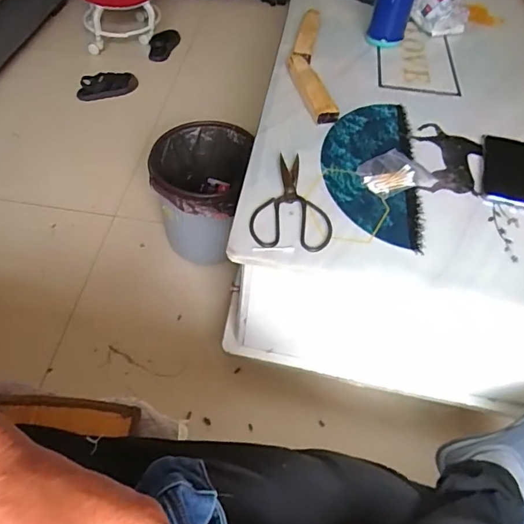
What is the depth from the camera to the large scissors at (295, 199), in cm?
71.3
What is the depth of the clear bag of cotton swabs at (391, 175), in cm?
74.8
